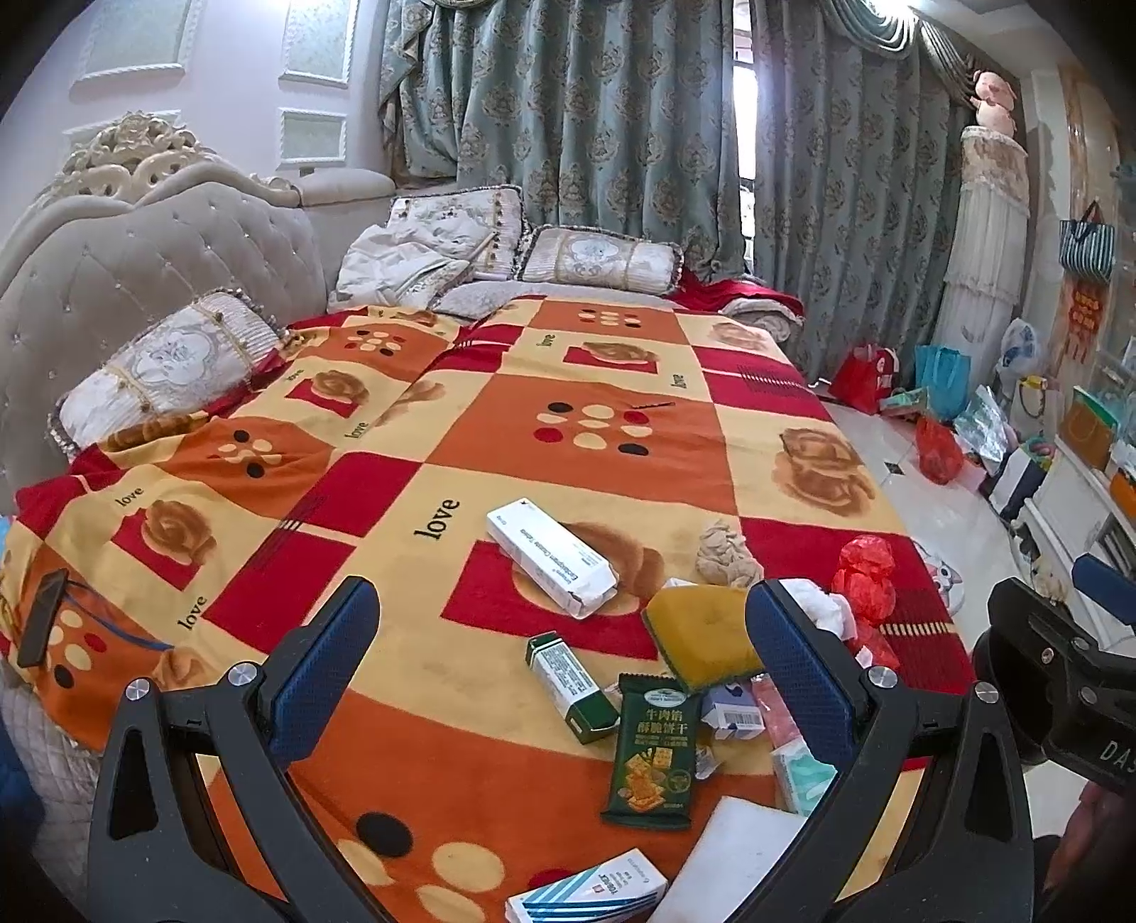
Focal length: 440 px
1. Sweeping upward from the bottom border of the picture, would the beige crumpled wad be reached before the dark green biscuit packet seen at (x=653, y=753)?
A) yes
B) no
B
2. Which side edge of the frame is the red plastic bag seen at (x=867, y=574) farthest from: left or right?
A) right
B) left
B
